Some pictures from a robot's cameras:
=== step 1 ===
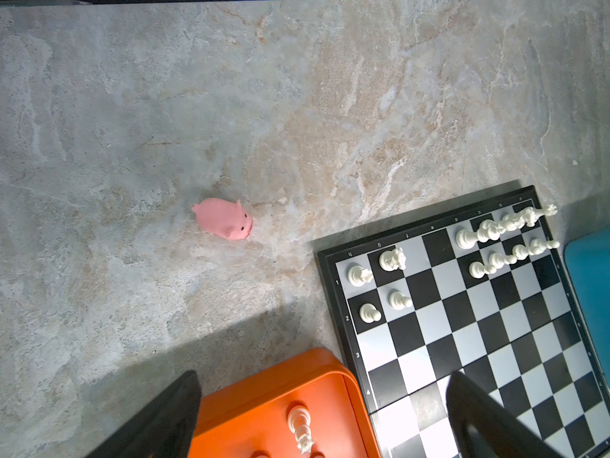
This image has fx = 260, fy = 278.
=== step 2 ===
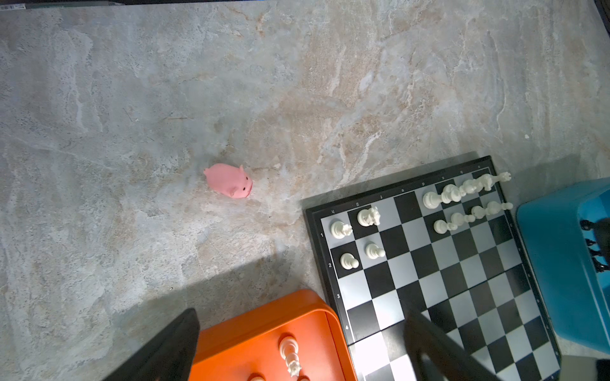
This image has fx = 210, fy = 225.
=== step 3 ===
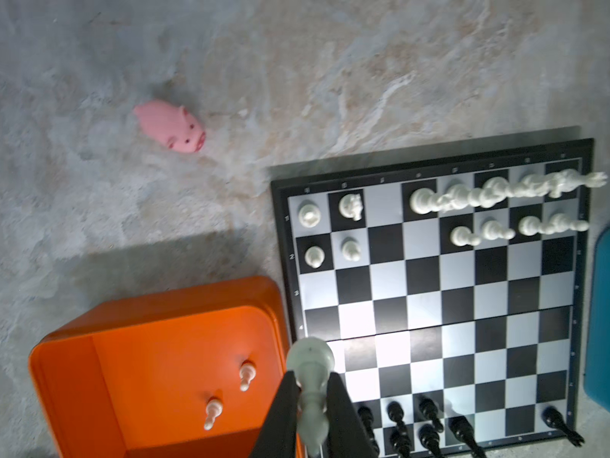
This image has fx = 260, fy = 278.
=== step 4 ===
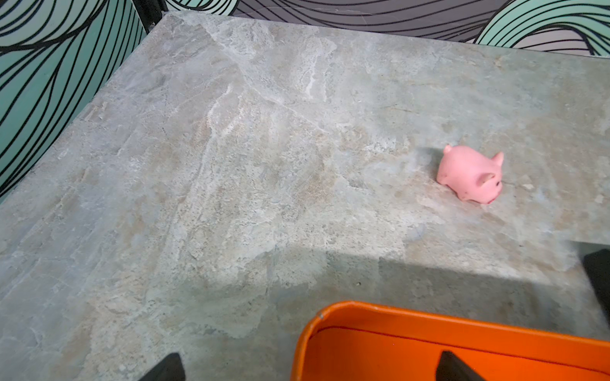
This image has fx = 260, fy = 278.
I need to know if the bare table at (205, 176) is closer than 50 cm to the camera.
Yes.
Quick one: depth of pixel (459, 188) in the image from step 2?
25.8 cm.
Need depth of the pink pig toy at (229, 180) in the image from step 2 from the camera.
21.9 cm.
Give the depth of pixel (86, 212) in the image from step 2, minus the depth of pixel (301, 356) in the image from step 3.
11.2 cm.
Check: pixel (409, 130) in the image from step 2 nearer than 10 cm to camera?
No.
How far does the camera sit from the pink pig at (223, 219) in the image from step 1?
22.3 cm.
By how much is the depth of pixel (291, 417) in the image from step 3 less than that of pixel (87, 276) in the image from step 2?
13.5 cm.
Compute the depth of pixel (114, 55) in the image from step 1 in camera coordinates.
25.9 cm.
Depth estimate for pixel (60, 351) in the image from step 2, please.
19.3 cm.
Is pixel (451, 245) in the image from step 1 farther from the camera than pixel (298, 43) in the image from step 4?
No.
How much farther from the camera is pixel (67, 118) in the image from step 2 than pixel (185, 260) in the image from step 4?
5.4 cm.
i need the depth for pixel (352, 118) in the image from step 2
28.7 cm.
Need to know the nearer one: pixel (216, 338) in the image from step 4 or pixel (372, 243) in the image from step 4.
Pixel (216, 338) in the image from step 4.
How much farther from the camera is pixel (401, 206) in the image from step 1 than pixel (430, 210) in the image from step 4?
8.6 cm.
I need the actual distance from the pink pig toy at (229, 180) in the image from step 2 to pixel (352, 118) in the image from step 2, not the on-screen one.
17.7 cm.
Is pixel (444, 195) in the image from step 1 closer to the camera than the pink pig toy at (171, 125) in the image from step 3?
No.
